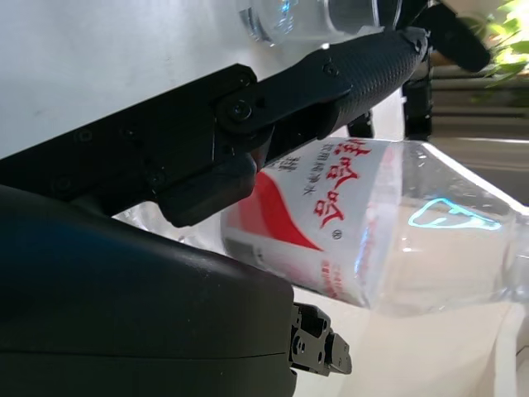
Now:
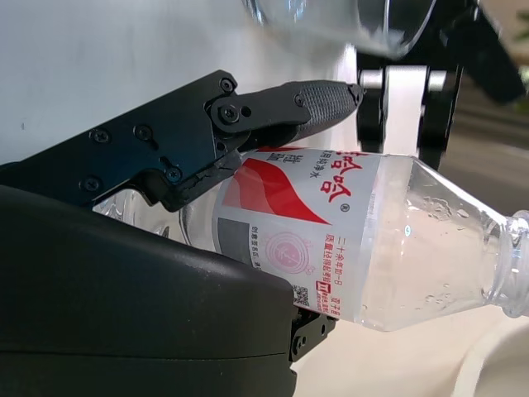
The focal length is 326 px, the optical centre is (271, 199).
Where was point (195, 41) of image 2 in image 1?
[213, 64]
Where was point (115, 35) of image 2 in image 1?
[156, 63]
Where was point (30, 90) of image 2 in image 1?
[100, 112]
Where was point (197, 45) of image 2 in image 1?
[215, 67]
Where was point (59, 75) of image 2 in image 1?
[119, 98]
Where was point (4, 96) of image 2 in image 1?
[83, 118]
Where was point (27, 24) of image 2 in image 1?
[96, 58]
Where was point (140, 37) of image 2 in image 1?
[173, 63]
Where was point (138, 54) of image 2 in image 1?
[173, 77]
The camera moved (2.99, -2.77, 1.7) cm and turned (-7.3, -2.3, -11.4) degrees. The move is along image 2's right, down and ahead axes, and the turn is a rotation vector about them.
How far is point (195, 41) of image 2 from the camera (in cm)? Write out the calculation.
Same point in image 1: (213, 64)
Lens distortion: small
Without the rotation = (213, 64) rotated by (7.3, 2.3, 11.4) degrees = (257, 5)
Parallax in x = 257 - 195 = 62 px
Pixels from centre = 257 - 271 = -14 px
Depth = (focal length × move right - pixels from centre × move ahead) / parallax = (326 × 2.99 - (-14) × 1.7) / 62 = (974.74 - (-23.8)) / 62 = 998.54 / 62 = 16.1 cm
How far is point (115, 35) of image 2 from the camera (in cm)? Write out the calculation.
Same point in image 1: (156, 63)
Lens distortion: small
Without the rotation = (156, 63) rotated by (7.3, 2.3, 11.4) degrees = (198, -7)
Parallax in x = 198 - 115 = 83 px
Pixels from centre = 198 - 271 = -73 px
Depth = (focal length × move right - pixels from centre × move ahead) / parallax = (326 × 2.99 - (-73) × 1.7) / 83 = (974.74 - (-124.1)) / 83 = 1098.84 / 83 = 13.2 cm
